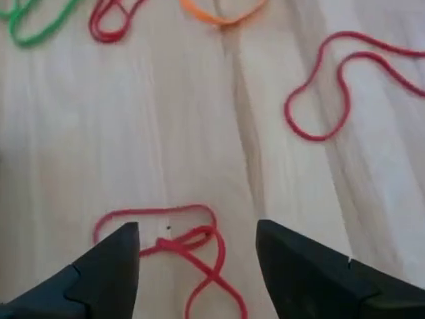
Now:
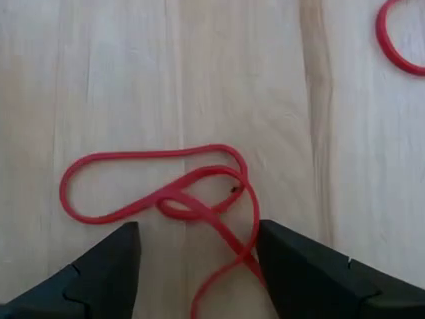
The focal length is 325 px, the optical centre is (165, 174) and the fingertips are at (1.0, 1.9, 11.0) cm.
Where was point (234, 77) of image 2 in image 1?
[196, 155]
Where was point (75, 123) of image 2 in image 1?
[95, 194]
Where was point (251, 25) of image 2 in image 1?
[204, 120]
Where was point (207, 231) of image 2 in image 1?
[190, 263]
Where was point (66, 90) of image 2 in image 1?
[87, 173]
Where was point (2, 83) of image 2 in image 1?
[45, 172]
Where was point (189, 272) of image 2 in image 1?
[178, 291]
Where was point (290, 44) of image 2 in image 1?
[230, 129]
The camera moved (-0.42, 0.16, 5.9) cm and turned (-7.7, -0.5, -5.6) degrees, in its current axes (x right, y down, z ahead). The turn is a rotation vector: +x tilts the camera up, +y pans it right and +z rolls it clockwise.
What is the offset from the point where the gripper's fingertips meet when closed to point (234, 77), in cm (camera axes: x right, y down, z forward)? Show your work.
Match in image 1: (196, 155)
Lens distortion: small
Without the rotation = (196, 155) rotated by (7.7, 0.5, 5.6) degrees = (203, 114)
Parallax in y = 114 − 77 = 37 px
Pixels from centre = 114 − 174 = -60 px
Depth = (focal length × move down − pixels from centre × move ahead) ÷ parallax = (325 × 0.16 − (-60) × 5.9) ÷ 37 = (52 − (-354)) ÷ 37 = 406 ÷ 37 = 11.0 cm
Right of the camera = (x − centre x) × depth ÷ focal length = (234 − 165) × 11.0 ÷ 325 = 2.3 cm
Down from the camera = (y − centre y) × depth ÷ focal length = (77 − 174) × 11.0 ÷ 325 = -3.3 cm
From the fingertips = (right, down, depth) − fingertips = (2.3, -3.3, 11.0) − (1.0, 1.9, 11.0) = (1.3, -5.2, 0.0) cm
Between the fingers? no
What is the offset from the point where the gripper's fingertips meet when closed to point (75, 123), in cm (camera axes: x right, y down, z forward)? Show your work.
Match in image 1: (95, 194)
Lens distortion: small
Without the rotation = (95, 194) rotated by (7.7, 0.5, 5.6) degrees = (98, 144)
Parallax in x = 98 − 75 = 23 px
Pixels from centre = 98 − 165 = -67 px
Depth = (focal length × move right − pixels from centre × move ahead) ÷ parallax = (325 × (-0.42) − (-67) × 5.9) ÷ 23 = (-136.5 − (-395.3)) ÷ 23 = 258.8 ÷ 23 = 11.3 cm
Right of the camera = (x − centre x) × depth ÷ focal length = (75 − 165) × 11.3 ÷ 325 = -3.1 cm
Down from the camera = (y − centre y) × depth ÷ focal length = (123 − 174) × 11.3 ÷ 325 = -1.8 cm
From the fingertips = (right, down, depth) − fingertips = (-3.1, -1.8, 11.3) − (1.0, 1.9, 11.0) = (-4.1, -3.7, 0.3) cm
Between the fingers? no
